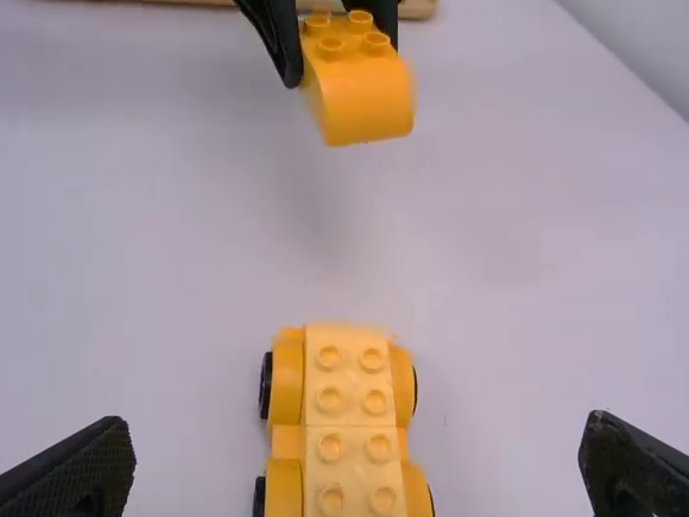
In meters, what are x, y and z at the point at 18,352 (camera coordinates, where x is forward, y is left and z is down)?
(0.191, 0.134, 0.039)

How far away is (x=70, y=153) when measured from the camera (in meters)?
0.263

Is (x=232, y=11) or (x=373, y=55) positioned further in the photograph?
(x=232, y=11)

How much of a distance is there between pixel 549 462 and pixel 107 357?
0.198 metres

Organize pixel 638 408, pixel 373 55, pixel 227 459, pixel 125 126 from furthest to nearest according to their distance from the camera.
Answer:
pixel 125 126 > pixel 638 408 > pixel 227 459 > pixel 373 55

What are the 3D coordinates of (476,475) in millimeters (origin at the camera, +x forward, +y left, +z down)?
(193, -56, 92)

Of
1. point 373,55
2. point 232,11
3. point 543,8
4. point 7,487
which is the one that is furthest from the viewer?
point 543,8

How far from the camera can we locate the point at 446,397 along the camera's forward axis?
8.40 inches

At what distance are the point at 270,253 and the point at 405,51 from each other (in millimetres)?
259

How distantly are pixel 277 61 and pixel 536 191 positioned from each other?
220mm

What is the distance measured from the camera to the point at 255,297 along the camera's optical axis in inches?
8.98

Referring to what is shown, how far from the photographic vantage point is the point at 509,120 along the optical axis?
37.3 cm

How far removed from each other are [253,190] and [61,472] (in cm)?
21.2

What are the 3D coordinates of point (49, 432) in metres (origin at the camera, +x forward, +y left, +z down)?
(0.175, 0.112, 0.066)

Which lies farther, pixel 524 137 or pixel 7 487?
pixel 524 137

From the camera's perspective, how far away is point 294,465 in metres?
0.158

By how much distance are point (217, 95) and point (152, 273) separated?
0.152 meters

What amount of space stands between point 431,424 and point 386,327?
0.167ft

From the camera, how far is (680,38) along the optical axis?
0.463 metres

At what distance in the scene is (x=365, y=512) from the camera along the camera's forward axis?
14.1 cm

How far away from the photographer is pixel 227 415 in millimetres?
191

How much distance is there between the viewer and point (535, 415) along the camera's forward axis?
21.6 cm
